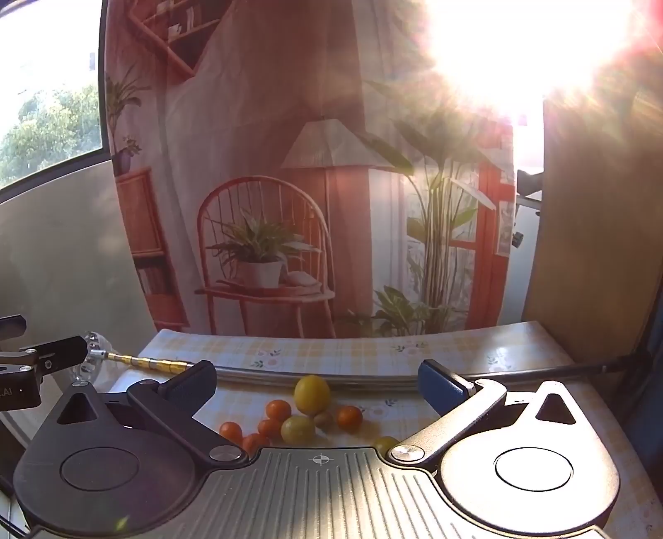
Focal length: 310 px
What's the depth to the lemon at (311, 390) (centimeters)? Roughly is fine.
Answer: 44cm.
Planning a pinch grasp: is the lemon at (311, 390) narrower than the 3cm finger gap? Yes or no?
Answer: No.
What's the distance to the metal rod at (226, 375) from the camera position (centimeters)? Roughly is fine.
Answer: 52cm.
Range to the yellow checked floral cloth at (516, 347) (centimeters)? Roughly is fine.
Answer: 52cm.
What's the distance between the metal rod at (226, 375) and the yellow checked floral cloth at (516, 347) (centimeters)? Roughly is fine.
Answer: 57cm.
